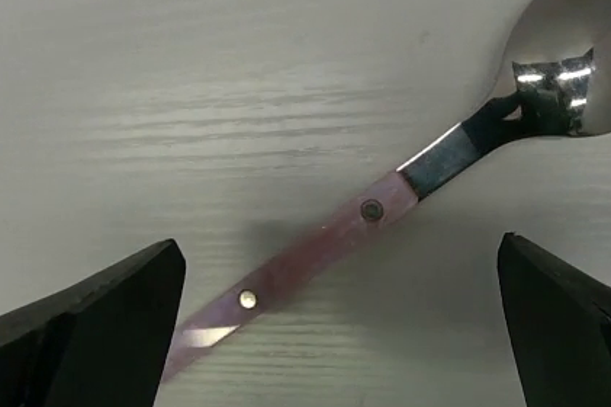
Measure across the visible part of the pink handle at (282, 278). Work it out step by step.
True span ~ 1.2 cm
Edge pixels: (270, 260), (292, 292)
Apparent span = sqrt((292 - 270)**2 + (292 - 260)**2) = 39 px
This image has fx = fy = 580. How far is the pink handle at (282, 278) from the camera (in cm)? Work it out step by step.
Depth = focal length * true span / apparent span = 580 * 1.2 / 39 = 17.8 cm
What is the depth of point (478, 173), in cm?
16.3
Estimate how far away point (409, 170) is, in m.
0.165
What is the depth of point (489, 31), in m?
0.160
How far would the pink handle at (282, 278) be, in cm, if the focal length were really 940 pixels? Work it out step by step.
Depth = focal length * true span / apparent span = 940 * 1.2 / 39 = 28.9 cm
